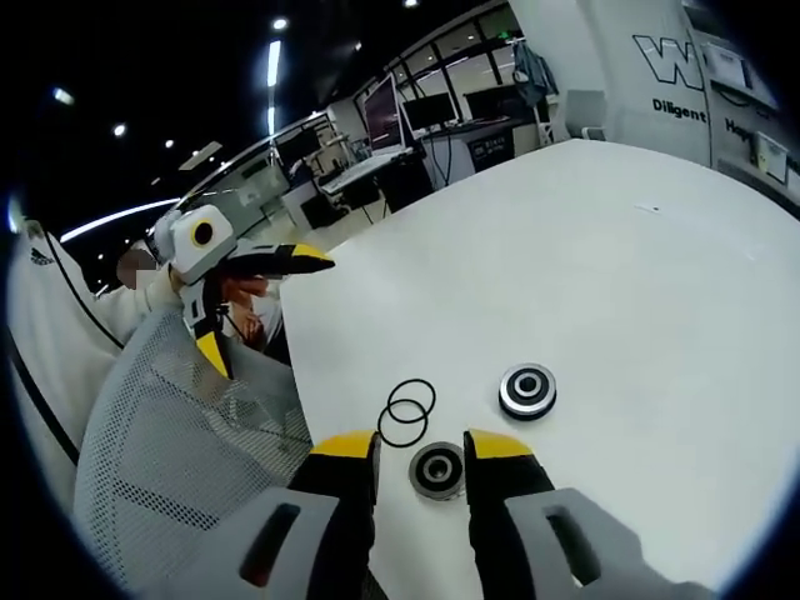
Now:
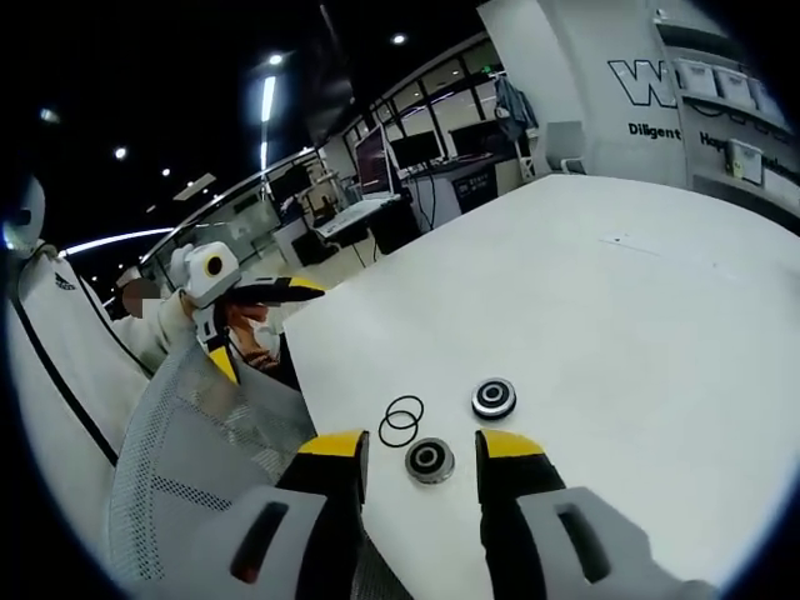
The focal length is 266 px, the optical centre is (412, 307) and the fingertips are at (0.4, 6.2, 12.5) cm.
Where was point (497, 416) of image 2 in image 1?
[532, 416]
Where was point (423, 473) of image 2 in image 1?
[432, 490]
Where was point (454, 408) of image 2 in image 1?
[475, 401]
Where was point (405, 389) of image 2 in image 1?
[413, 372]
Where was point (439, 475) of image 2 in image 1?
[454, 493]
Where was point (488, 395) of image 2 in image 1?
[521, 388]
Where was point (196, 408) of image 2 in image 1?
[171, 388]
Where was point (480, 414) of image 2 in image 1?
[511, 412]
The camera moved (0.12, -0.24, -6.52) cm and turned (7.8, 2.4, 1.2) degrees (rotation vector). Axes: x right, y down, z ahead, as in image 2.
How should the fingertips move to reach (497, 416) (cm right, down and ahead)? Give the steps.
Same point in image 1: (532, 416)
Lens distortion: large, but it has little effect on this depth
With the camera's turn undone = (532, 416) rotated by (-7.8, -2.4, -1.2) degrees = (529, 456)
Shift in y = 456 − 416 = 40 px
Pixels from centre = 456 − 307 = 149 px
Depth = (focal length × move down − pixels from centre × move ahead) / shift = (266 × (-0.24) − 149 × (-6.52)) / 40 = (-63.84 − (-971.48)) / 40 = 907.64 / 40 = 22.7 cm
Right of the camera ≈ 8.1 cm
Down from the camera ≈ 10.3 cm
Offset = (right, down, depth) − fingertips = (8.1, 10.3, 22.7) − (0.4, 6.2, 12.5) = (7.7, 4.1, 10.2) cm
Between the fingers? no
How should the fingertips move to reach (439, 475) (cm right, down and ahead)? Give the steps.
Same point in image 1: (454, 493)
Lens distortion: too large to triangulate
Depth by eye ≈ 18.6 cm
Right of the camera ≈ 2.2 cm
Down from the camera ≈ 13.8 cm
Offset = (right, down, depth) − fingertips = (2.2, 13.8, 18.6) − (0.4, 6.2, 12.5) = (1.8, 7.6, 6.1) cm
Between the fingers? no
